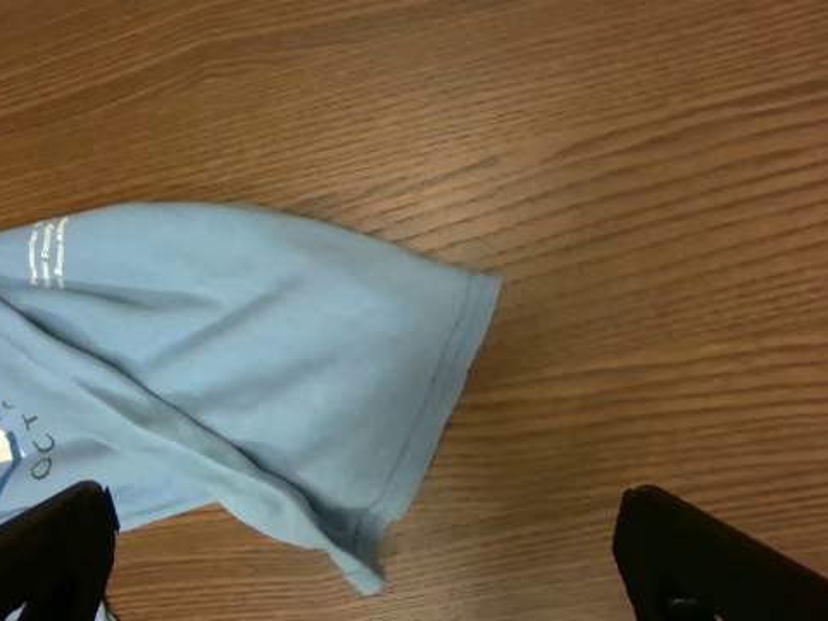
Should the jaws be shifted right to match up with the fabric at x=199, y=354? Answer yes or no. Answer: no
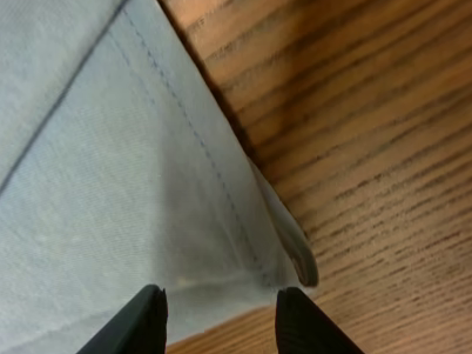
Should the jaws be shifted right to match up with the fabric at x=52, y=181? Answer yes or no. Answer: no
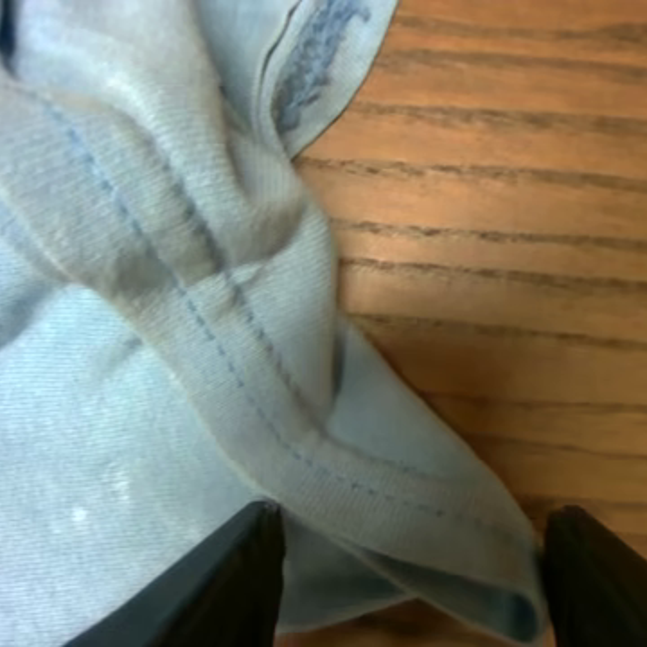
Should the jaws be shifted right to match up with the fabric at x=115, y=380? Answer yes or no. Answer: no
